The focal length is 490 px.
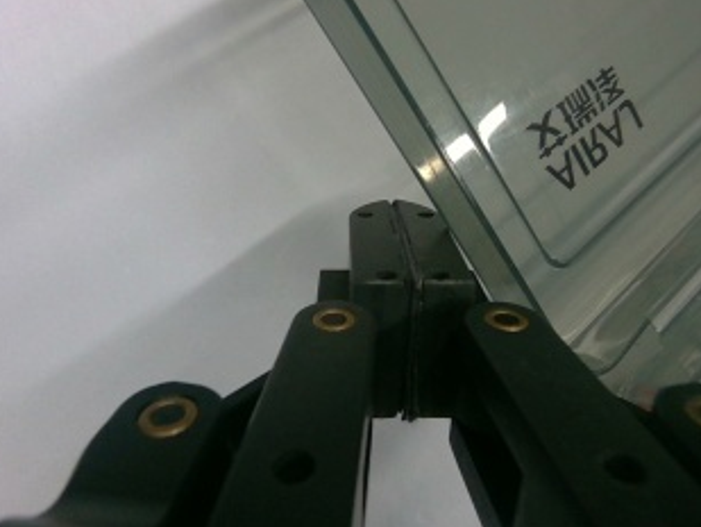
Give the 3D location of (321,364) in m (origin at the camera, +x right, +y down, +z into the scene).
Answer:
(-0.004, 0.013, 0.066)

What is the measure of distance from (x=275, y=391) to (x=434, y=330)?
0.032 meters

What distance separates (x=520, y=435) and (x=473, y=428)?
2.2 centimetres

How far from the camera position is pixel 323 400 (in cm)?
6.0

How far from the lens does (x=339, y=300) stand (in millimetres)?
80

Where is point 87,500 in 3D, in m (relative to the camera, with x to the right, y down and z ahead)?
(-0.026, 0.024, 0.049)

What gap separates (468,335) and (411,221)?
0.113ft

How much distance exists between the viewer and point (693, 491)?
0.048 m

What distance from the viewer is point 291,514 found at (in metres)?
0.047

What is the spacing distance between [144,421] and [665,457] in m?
0.058

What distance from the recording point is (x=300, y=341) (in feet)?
0.231

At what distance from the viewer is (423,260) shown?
87 millimetres

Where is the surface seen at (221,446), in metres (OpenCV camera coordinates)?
(-0.016, 0.023, 0.061)

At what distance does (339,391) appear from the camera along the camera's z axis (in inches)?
2.41

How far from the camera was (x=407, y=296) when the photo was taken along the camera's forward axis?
0.081 m

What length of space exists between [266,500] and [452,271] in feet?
0.162

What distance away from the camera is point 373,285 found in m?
0.081
